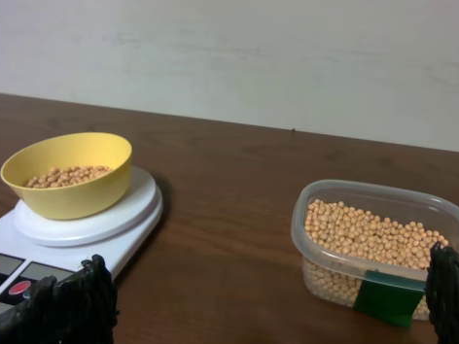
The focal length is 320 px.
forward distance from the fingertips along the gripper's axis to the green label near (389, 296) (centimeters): 11
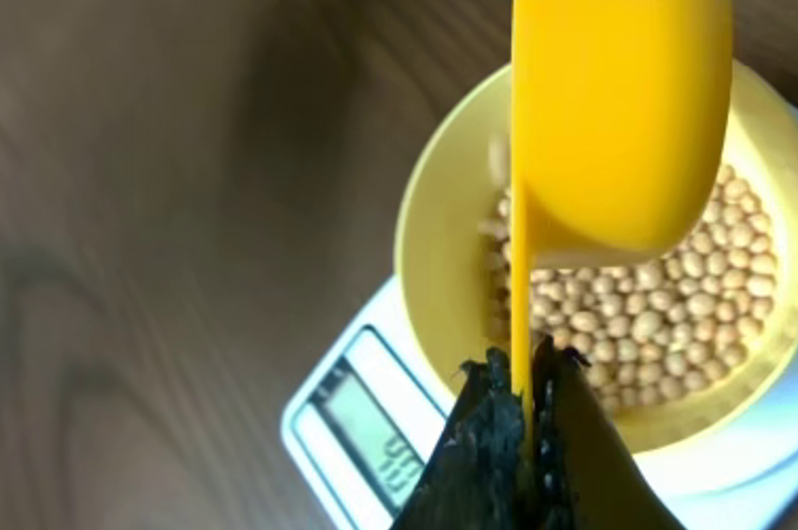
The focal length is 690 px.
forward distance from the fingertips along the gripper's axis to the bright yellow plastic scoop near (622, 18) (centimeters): 2
